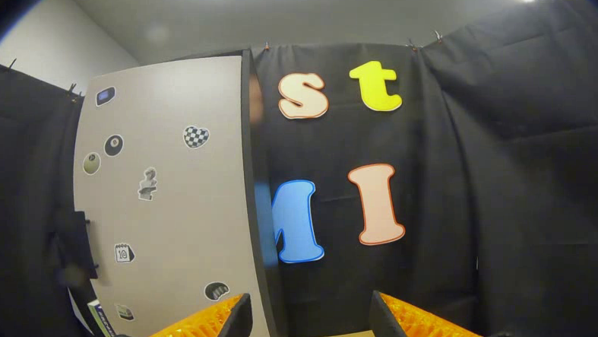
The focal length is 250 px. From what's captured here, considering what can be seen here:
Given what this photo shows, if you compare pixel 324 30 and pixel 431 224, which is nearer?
pixel 431 224

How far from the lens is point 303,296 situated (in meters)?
0.767

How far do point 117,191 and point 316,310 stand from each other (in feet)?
2.560

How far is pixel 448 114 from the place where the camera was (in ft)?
2.711

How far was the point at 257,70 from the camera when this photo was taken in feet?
3.135

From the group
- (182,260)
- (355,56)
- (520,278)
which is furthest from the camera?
(355,56)

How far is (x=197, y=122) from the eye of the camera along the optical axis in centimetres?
37.4

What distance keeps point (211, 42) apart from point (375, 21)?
126.3cm

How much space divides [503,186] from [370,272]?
59.7cm

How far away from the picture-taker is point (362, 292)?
0.767 meters

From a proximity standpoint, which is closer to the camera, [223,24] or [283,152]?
[283,152]

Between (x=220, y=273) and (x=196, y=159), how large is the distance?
206mm

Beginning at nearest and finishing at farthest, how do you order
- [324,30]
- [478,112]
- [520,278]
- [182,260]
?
[182,260] < [520,278] < [478,112] < [324,30]

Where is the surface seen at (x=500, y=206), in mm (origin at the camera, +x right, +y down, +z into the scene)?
(688, 123, 640)

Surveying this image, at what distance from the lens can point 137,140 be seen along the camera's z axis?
0.366 metres

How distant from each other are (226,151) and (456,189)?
2.588 ft

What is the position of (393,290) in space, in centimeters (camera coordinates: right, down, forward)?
(34.3, 50.2, 75.9)

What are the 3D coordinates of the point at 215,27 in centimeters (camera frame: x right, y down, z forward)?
(-70.3, -136.2, 166.8)

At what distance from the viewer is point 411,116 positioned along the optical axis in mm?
878

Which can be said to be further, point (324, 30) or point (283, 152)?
point (324, 30)

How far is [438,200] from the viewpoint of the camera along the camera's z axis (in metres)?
0.778

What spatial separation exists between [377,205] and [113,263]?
782 mm

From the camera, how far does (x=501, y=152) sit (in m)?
0.659
